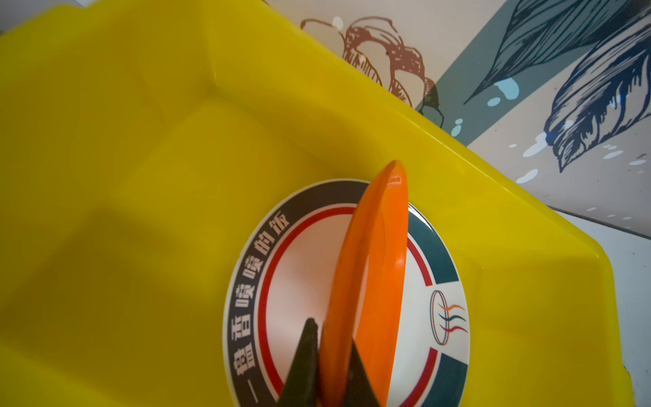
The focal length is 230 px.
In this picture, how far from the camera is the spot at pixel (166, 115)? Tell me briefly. The estimated depth of the spot at pixel (166, 115) from the camera is 178 mm.
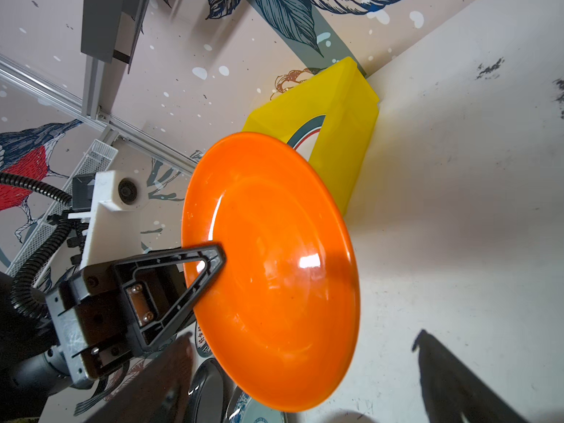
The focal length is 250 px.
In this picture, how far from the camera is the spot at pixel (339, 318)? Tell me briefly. The estimated depth of the spot at pixel (339, 318) from the camera is 113 mm.
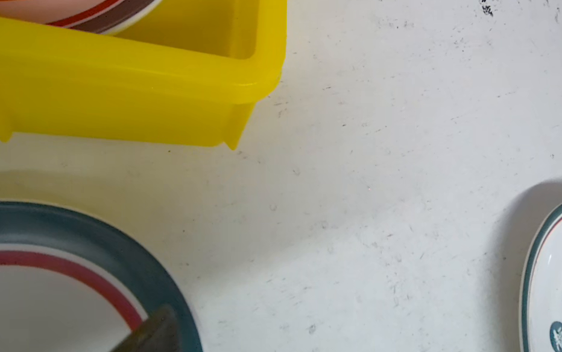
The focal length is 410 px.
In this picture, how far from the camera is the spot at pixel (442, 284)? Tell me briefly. The estimated depth of the spot at pixel (442, 284) from the camera is 252 mm.
